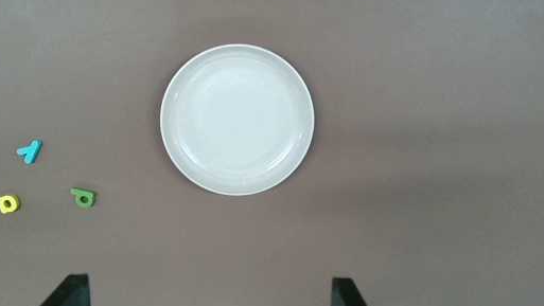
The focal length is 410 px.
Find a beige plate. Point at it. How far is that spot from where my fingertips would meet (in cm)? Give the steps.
Where the fingertips would meet: pixel (214, 286), depth: about 16.4 cm
Beige plate: pixel (237, 120), depth: about 54.9 cm
Forward = object depth - fingertip depth = 54.9 - 16.4 = 38.5 cm
Right of the fingertips: about 0.5 cm
Down from the fingertips: about -8.2 cm
Distance = sqrt(forward^2 + right^2 + down^2) = sqrt(38.5^2 + 0.5^2 + (-8.2)^2) = 39.4 cm
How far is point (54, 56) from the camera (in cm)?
53.4
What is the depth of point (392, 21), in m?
0.530
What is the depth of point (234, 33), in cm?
53.0
